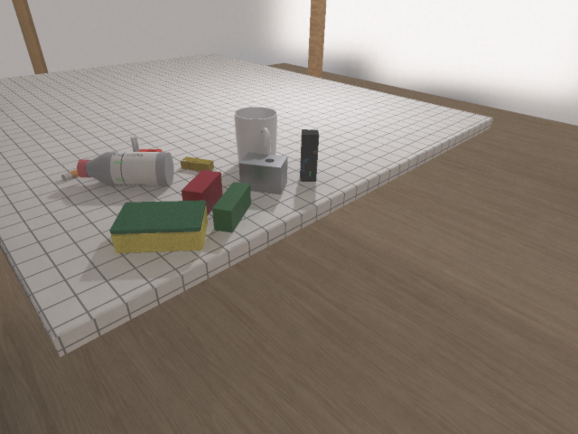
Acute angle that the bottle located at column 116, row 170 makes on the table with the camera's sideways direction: 2 degrees
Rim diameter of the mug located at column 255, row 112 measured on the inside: 73 millimetres
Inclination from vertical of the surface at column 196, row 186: 90 degrees
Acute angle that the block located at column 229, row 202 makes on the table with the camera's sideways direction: 77 degrees
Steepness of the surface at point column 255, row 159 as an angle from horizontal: 0 degrees
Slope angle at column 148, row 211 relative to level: 0 degrees
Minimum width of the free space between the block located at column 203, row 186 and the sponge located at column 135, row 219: 5 millimetres
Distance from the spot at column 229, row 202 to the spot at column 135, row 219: 123 millimetres
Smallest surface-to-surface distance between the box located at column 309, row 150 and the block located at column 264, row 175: 23 millimetres
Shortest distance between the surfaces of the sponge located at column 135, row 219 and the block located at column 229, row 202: 10 millimetres
